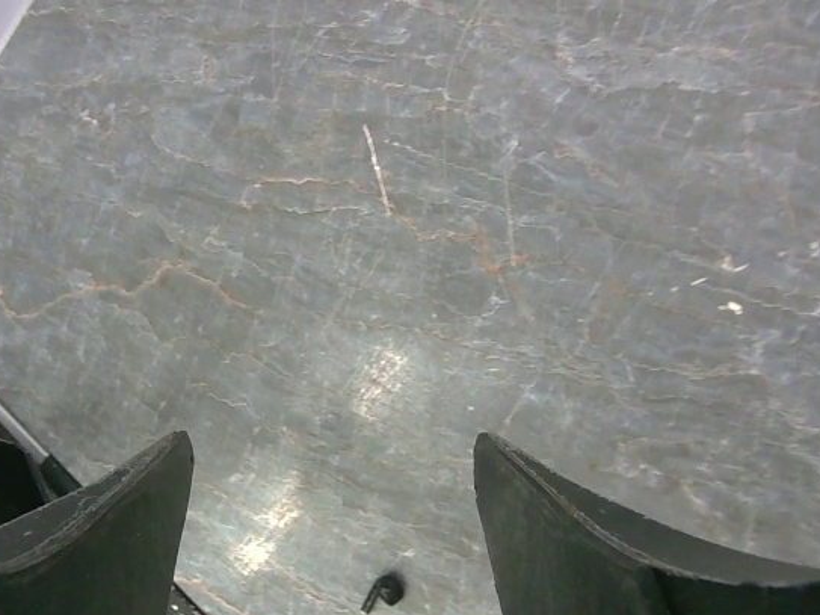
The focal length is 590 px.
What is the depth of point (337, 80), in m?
0.42
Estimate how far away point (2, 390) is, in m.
0.47
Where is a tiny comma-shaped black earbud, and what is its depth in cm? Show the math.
Location: (384, 591)
Endpoints: (366, 612), (402, 576)
Size in pixels = sqrt((402 - 366)^2 + (612 - 576)^2) = 51 px
Actual size ≈ 3.2 cm
Distance = focal length * actual size / size in pixels = 590 * 3.2 / 51 = 37.0 cm
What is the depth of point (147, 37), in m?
0.48
